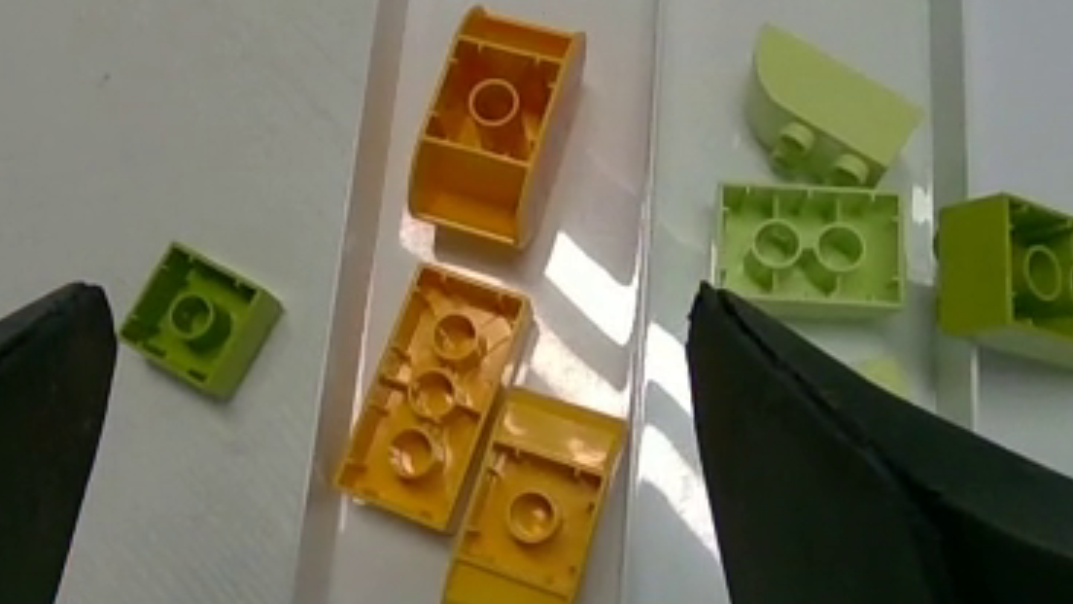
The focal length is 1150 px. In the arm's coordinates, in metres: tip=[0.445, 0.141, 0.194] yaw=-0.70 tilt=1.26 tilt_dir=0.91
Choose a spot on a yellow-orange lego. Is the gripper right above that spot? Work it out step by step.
Yellow-orange lego: at (424, 421)
Going straight down, the gripper lands at: (498, 473)
Offset right in the image ~ -0.019 m
Offset up in the image ~ 0.013 m
Image right, in the arm's axes = (cos(yaw), sin(yaw)) = (cos(-0.70), sin(-0.70)) = (0.765, -0.644)
Image up, in the arm's axes = (-sin(yaw), cos(yaw)) = (0.644, 0.765)
Move = offset right * image right + offset up * image up = -0.019 * (0.765, -0.644) + 0.013 * (0.644, 0.765) = (-0.006, 0.022) m
Target = tip + move = (0.445, 0.141) + (-0.006, 0.022) = (0.439, 0.163) m
Distance to move = sqrt((-0.006)**2 + 0.022**2) = 0.023 m
Lined up (within 0.02 m)? 0.023 >= 0.02, so no
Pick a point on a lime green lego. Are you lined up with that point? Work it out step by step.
Lime green lego: at (1045, 287)
Going straight down, the gripper lands at: (498, 473)
Offset right in the image ~ 0.134 m
Offset up in the image ~ 0.038 m
Image right, in the arm's axes = (cos(yaw), sin(yaw)) = (cos(-0.70), sin(-0.70)) = (0.765, -0.644)
Image up, in the arm's axes = (-sin(yaw), cos(yaw)) = (0.644, 0.765)
Move = offset right * image right + offset up * image up = 0.134 * (0.765, -0.644) + 0.038 * (0.644, 0.765) = (0.127, -0.057) m
Target = tip + move = (0.445, 0.141) + (0.127, -0.057) = (0.572, 0.084) m
Distance to move = sqrt(0.127**2 + (-0.057)**2) = 0.139 m
Lined up (within 0.02 m)? 0.139 >= 0.02, so no
